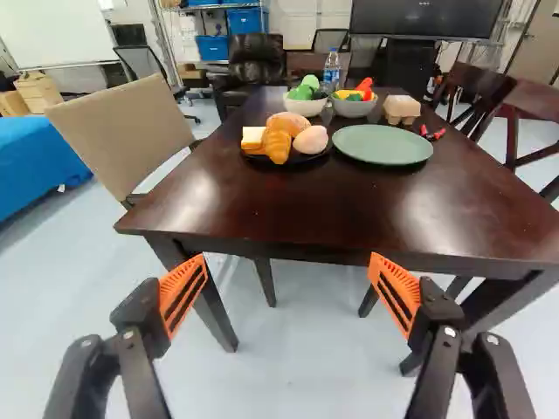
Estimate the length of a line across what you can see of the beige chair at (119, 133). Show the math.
Physical size ≈ 39.4 cm
Opposite edges: (83, 163), (170, 91)
Size in the image = √((170 − 83)² + (163 − 91)²) = 113 px
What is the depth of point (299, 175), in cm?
46.6
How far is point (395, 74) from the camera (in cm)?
299.1
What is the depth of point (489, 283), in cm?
40.9
